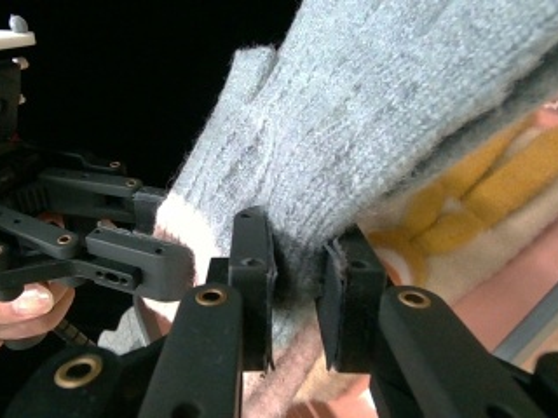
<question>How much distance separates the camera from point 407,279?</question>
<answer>176 mm</answer>
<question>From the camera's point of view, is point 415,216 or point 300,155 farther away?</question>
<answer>point 415,216</answer>
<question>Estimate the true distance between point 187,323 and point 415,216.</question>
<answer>154 mm</answer>
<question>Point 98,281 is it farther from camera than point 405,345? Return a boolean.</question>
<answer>true</answer>
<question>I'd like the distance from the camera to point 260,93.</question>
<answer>121 mm</answer>
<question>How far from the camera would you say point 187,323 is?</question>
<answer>61 mm</answer>
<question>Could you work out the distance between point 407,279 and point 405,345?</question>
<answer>121 mm</answer>
